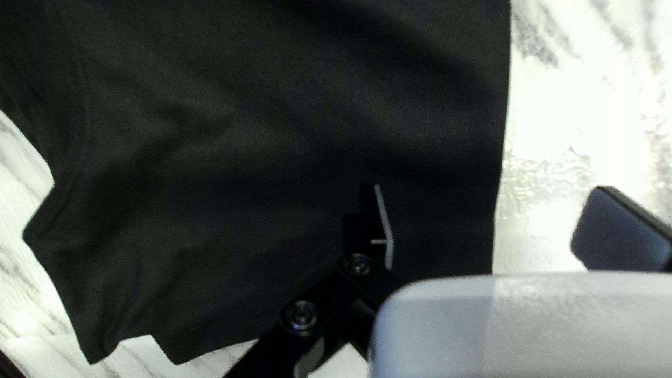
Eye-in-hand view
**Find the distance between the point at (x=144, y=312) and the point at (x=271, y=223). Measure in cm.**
about 12.9 centimeters

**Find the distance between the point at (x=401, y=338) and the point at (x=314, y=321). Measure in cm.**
about 3.1 centimeters

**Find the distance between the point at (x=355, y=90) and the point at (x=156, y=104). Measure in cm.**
about 10.7 centimeters

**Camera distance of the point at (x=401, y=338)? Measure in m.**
about 0.069 meters

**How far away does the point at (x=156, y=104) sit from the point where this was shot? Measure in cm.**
about 19.9 centimeters

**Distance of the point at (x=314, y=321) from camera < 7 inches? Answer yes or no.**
yes

